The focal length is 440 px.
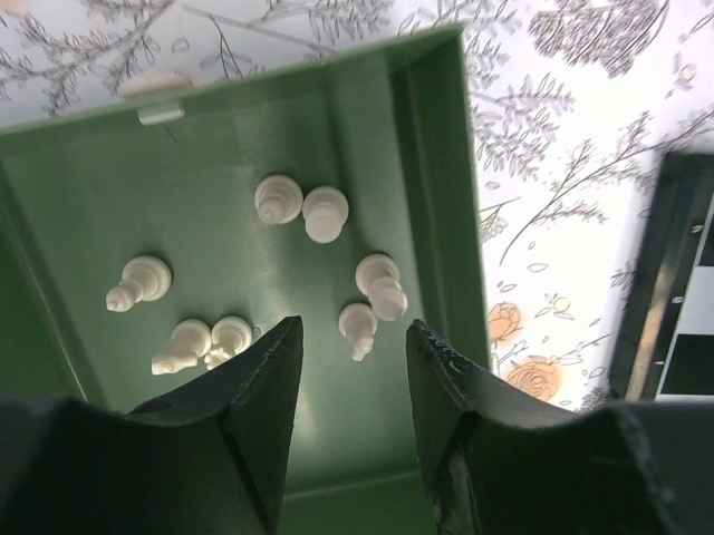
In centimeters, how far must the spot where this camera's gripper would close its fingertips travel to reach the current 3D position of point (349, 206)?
6.0

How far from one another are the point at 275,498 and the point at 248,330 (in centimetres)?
9.9

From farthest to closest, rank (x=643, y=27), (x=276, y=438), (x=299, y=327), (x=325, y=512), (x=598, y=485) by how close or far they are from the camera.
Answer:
(x=325, y=512)
(x=643, y=27)
(x=299, y=327)
(x=276, y=438)
(x=598, y=485)

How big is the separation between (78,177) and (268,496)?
15.2 centimetres

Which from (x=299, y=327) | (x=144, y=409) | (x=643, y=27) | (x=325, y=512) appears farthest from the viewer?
(x=325, y=512)

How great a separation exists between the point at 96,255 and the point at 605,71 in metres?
0.228

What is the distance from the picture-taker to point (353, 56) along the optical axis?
0.357 feet

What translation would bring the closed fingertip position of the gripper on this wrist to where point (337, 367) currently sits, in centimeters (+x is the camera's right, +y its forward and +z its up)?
(-0.8, 5.9, -2.7)

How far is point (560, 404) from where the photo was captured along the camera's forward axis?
223 mm

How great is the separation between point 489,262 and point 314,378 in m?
0.099

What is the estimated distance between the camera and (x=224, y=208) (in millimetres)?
184

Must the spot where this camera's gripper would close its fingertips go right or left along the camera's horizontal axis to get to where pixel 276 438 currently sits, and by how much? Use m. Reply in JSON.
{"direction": "left", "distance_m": 0.018}

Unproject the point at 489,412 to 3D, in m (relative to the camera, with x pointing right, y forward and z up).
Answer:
(0.021, 0.071, -0.023)

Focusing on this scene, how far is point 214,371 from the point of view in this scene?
0.096 meters

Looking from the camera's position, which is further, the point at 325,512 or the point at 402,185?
the point at 325,512

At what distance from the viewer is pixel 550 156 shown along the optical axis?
18.6 centimetres

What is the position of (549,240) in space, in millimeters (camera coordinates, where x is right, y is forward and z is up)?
(87, 197, 14)

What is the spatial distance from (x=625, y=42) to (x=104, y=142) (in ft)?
0.703

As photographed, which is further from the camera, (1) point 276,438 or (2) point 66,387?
(2) point 66,387

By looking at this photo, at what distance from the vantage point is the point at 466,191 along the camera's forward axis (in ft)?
0.441

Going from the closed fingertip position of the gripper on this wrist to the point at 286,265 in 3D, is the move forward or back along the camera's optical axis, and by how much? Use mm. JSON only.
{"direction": "forward", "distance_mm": 43}

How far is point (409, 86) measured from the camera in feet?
0.565

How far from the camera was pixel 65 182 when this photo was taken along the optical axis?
177mm

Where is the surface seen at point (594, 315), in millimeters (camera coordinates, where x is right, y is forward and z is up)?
(114, 209, -22)

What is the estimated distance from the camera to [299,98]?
172 millimetres

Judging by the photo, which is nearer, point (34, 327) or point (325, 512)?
point (34, 327)

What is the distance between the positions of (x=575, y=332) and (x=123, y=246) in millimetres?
213
